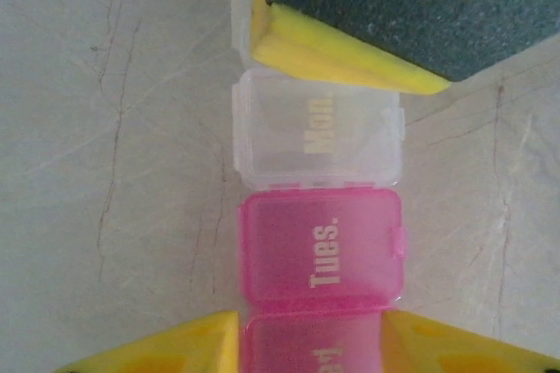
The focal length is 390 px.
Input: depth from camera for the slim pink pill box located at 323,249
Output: The depth is 4 in.
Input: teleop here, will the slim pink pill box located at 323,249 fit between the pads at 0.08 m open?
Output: Yes.
